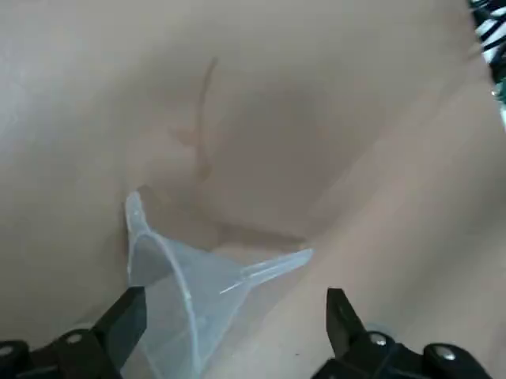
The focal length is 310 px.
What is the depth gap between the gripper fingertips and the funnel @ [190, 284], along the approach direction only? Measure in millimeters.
58 millimeters
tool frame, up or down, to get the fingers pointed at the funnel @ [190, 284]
down
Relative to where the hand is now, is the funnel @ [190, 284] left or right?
left
